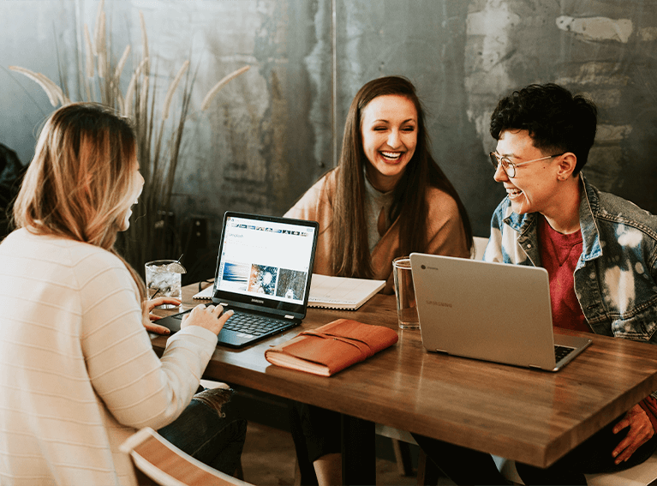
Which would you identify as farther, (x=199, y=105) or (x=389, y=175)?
(x=199, y=105)

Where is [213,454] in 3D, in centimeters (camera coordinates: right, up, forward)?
(-27, -50, 154)

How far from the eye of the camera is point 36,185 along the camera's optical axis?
1.25 m

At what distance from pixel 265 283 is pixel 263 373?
0.46 meters

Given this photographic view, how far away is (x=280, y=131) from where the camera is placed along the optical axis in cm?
320

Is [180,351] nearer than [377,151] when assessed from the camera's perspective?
Yes

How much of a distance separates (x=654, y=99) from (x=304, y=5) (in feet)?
5.19

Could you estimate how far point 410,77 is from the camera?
8.96 feet

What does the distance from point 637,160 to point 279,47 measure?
1.69 m

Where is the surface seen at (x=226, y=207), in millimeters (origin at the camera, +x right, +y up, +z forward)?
(-544, 192, 3455)

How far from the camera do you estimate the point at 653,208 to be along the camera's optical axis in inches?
90.6

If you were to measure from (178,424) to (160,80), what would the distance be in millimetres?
2391

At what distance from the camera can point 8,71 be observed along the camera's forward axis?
3688 millimetres

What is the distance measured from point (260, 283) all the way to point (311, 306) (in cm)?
16

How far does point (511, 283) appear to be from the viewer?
1262 millimetres

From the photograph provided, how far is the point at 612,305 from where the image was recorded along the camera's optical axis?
1.69m

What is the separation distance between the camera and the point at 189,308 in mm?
1837

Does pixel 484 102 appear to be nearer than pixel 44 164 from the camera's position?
No

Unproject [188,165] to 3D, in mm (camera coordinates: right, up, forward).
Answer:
(-754, 421, 3498)

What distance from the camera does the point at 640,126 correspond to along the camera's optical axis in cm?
227

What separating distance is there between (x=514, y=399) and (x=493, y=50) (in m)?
1.72

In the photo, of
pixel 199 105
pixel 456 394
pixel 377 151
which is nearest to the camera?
pixel 456 394

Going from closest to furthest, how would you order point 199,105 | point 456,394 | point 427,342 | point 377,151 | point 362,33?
1. point 456,394
2. point 427,342
3. point 377,151
4. point 362,33
5. point 199,105
